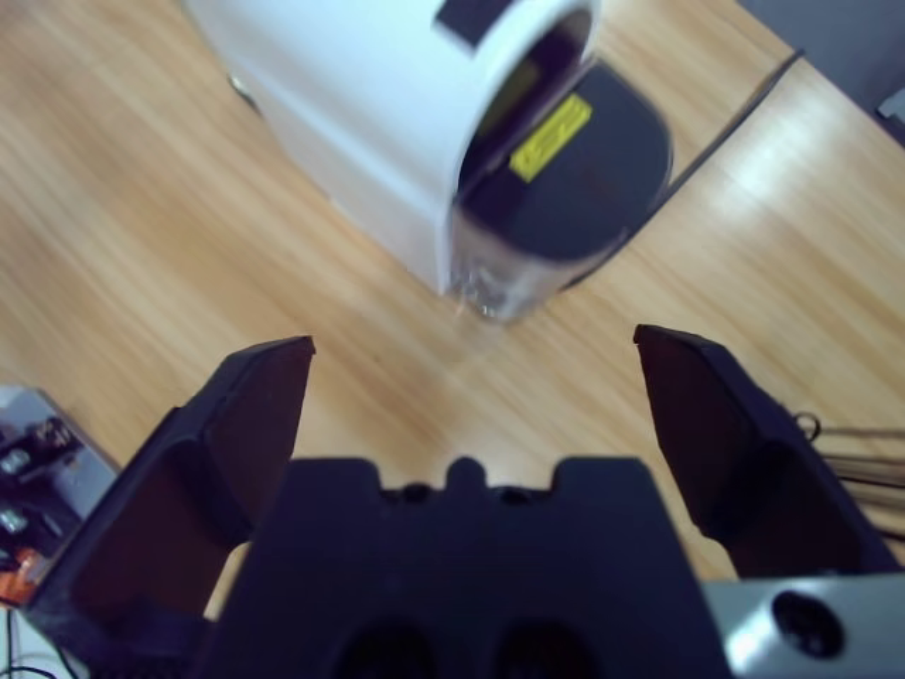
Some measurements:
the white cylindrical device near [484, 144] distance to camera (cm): 18.9
